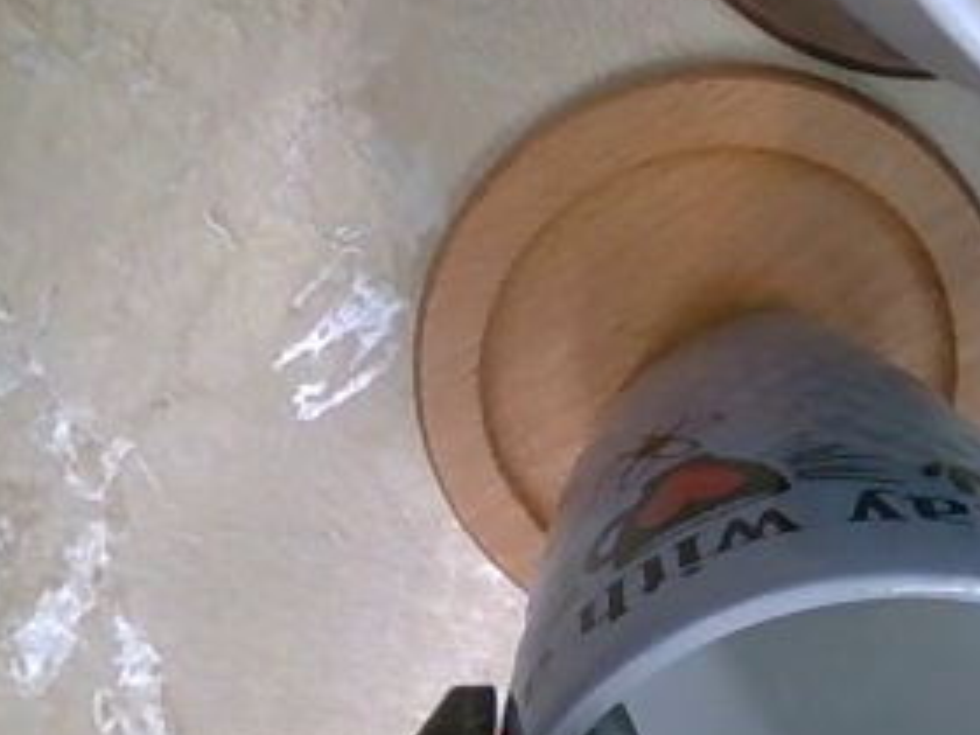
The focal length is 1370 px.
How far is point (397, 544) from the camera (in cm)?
21.8
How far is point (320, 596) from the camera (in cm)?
22.1
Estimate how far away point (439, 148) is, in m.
0.20
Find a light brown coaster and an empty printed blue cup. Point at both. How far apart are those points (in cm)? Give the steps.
Light brown coaster: pixel (631, 285), depth ≈ 19.7 cm
Empty printed blue cup: pixel (876, 652), depth ≈ 17.7 cm
Gap across the image ≈ 6.0 cm
Depth gap = 19.7 − 17.7 = 2.0 cm
Distance = √(gap across the image² + depth gap²) = √(6.0² + 2.0²) = 6.3 cm
